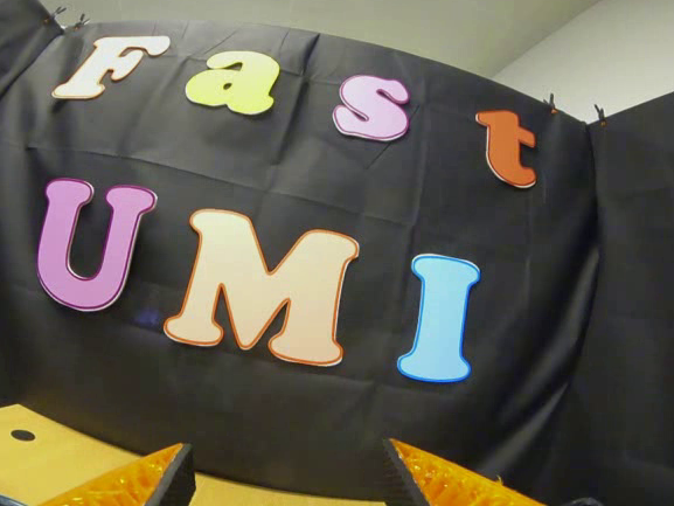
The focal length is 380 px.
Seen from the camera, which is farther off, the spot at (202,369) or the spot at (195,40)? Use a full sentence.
When the spot at (202,369) and the spot at (195,40) are compared by camera distance, the farther is the spot at (195,40).
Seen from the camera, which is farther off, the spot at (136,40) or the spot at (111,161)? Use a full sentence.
When the spot at (136,40) and the spot at (111,161) are compared by camera distance, the farther is the spot at (136,40).
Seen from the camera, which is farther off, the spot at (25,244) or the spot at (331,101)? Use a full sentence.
When the spot at (25,244) and the spot at (331,101) are compared by camera distance, the farther is the spot at (331,101).
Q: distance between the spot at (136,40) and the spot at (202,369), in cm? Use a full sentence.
The segment joining the spot at (136,40) and the spot at (202,369) has a length of 112.3 centimetres.
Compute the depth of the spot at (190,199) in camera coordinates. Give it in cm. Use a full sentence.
The spot at (190,199) is at a depth of 75.0 centimetres.
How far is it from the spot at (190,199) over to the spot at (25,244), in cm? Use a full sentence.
Taking depth into account, the spot at (190,199) and the spot at (25,244) are 43.7 centimetres apart.
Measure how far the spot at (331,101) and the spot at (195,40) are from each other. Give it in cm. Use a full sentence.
The distance of the spot at (331,101) from the spot at (195,40) is about 49.6 centimetres.
